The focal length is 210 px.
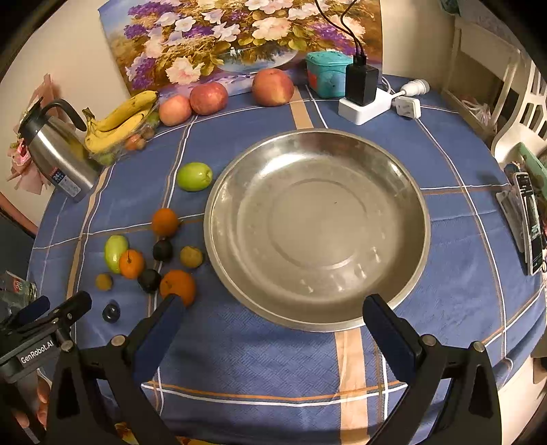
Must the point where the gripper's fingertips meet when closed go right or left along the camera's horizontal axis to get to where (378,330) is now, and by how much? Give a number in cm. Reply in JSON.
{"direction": "right", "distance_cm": 4.9}

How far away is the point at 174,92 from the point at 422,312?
0.575 metres

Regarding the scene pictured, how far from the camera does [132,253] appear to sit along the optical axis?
213 millimetres

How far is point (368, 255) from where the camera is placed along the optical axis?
0.197 m

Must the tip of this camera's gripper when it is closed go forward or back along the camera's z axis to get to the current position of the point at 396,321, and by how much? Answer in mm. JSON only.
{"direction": "back", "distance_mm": 56}

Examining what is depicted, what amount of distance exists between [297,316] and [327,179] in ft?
0.537

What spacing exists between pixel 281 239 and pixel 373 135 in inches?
8.70

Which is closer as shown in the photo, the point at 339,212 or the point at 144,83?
the point at 339,212

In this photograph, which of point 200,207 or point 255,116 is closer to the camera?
point 200,207

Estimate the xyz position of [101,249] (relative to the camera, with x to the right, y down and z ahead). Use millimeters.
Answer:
(-277, 23, 255)

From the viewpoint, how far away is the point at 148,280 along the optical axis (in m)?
0.201

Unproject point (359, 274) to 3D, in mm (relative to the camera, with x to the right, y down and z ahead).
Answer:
(86, 38, 191)

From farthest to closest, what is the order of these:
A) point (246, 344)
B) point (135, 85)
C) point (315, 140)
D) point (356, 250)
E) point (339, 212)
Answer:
point (135, 85)
point (315, 140)
point (339, 212)
point (356, 250)
point (246, 344)

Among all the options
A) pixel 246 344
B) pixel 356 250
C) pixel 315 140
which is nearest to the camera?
pixel 246 344

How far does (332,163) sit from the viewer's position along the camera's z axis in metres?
0.248

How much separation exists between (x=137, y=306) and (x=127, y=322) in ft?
0.090

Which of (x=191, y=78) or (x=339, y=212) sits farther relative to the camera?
(x=191, y=78)

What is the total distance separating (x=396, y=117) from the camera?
28.6 cm

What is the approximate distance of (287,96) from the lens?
30.8 centimetres

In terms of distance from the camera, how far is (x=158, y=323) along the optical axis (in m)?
0.075

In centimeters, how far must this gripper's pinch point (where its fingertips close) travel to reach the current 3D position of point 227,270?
6.7

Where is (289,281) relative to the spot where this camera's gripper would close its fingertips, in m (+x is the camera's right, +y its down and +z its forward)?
(0.015, 0.008, 0.068)

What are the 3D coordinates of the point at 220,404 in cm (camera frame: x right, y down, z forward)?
(-5.0, 16.3, 14.9)

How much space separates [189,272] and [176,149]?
22.8 centimetres

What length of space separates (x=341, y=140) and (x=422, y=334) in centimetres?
24.2

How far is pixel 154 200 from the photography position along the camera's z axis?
0.274 metres

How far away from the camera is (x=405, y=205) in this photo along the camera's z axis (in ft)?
0.643
